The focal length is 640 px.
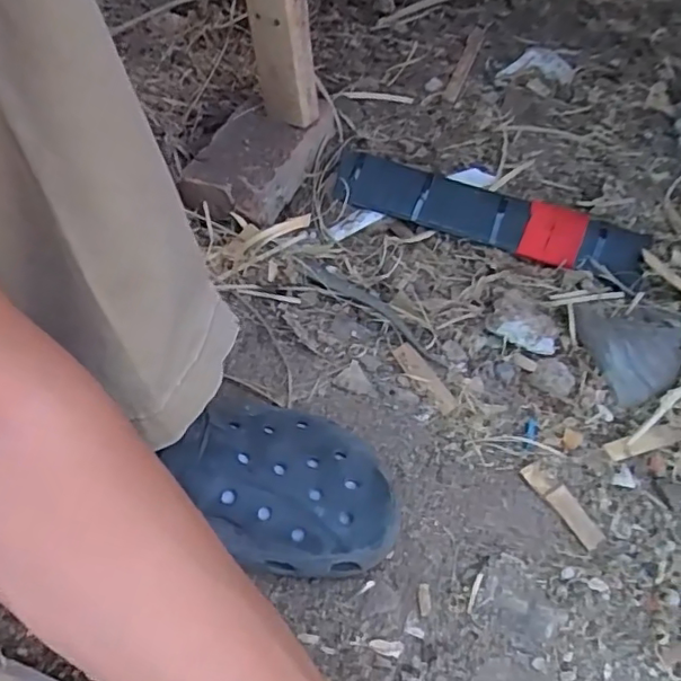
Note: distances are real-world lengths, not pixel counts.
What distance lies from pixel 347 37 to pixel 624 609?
68.7 centimetres

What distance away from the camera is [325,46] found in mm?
778

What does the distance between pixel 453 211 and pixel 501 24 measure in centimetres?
39.2

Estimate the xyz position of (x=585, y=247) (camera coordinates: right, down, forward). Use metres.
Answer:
(0.218, -0.083, 0.567)

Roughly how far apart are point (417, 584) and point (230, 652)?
0.193m

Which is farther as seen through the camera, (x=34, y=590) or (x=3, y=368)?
(x=34, y=590)

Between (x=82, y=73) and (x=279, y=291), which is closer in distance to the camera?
(x=82, y=73)

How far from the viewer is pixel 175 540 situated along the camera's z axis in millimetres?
246

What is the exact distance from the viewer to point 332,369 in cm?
51.8

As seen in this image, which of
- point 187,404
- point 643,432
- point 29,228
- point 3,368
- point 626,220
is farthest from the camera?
point 626,220

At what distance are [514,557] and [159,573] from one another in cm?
27.4

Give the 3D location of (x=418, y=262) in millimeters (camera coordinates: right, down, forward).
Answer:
(71, -71, 577)

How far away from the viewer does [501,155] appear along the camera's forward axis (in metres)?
0.684

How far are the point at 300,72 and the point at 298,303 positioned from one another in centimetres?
22.3

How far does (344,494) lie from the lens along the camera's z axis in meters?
0.403

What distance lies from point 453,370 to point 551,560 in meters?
0.157

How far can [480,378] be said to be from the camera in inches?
20.08

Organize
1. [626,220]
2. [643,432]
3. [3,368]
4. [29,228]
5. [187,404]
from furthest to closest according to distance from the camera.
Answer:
[626,220], [643,432], [187,404], [29,228], [3,368]

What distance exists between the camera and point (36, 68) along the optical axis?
0.740ft

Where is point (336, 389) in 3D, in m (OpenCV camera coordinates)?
(-0.003, 0.039, 0.508)

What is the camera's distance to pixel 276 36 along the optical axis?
0.563 metres

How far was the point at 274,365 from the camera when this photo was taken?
52.2cm

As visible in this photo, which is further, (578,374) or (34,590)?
(578,374)
